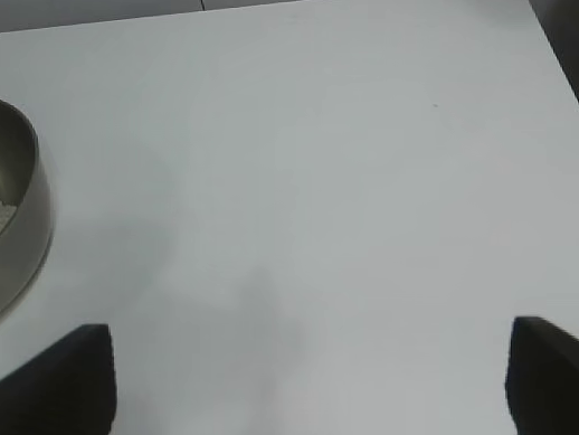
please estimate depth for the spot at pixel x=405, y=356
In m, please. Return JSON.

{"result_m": 0.333}

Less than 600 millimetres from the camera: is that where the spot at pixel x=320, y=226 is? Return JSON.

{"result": true}

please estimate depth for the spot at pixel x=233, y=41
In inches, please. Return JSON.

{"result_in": 22.6}

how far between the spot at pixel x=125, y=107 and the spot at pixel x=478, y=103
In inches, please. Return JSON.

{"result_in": 12.1}

